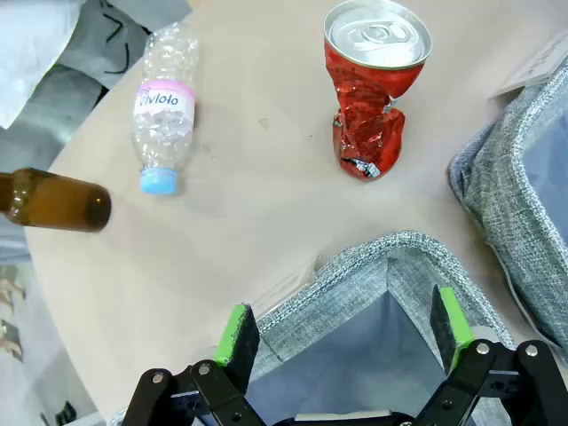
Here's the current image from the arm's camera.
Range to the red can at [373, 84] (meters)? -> approx. 0.137 m
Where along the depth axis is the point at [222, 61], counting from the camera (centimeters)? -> approx. 29.0 cm
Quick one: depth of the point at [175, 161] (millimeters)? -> approx. 260 mm
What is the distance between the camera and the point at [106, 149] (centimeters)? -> approx. 32.1 cm
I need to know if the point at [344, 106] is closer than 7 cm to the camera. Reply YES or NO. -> NO
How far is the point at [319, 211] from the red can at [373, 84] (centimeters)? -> approx. 12.9 cm
